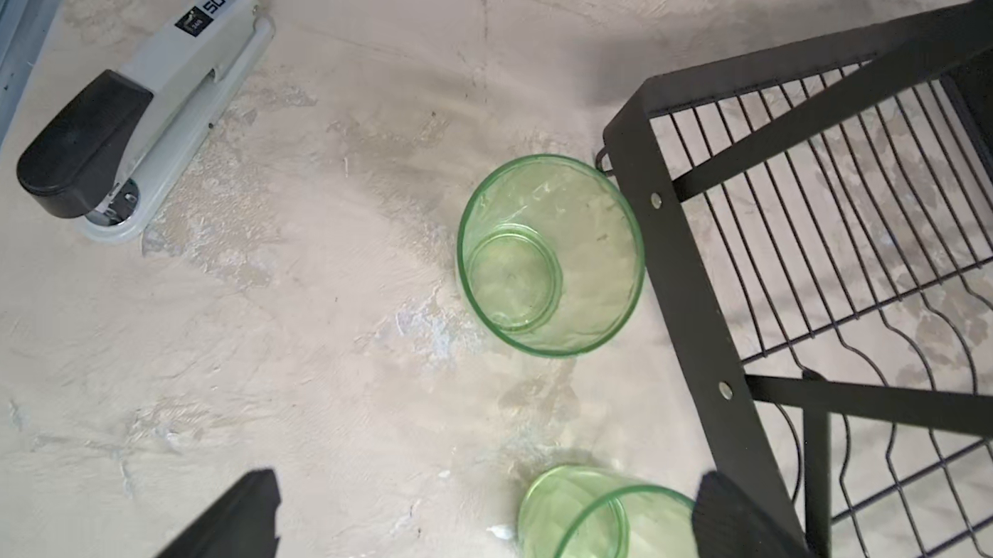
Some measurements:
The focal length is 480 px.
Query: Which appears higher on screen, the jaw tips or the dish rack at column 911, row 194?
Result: The dish rack at column 911, row 194.
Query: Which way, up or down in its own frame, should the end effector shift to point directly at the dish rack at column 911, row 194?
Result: Down.
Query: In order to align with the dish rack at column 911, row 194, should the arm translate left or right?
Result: Right.
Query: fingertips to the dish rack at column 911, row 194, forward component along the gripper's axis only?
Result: About 9.9 in.
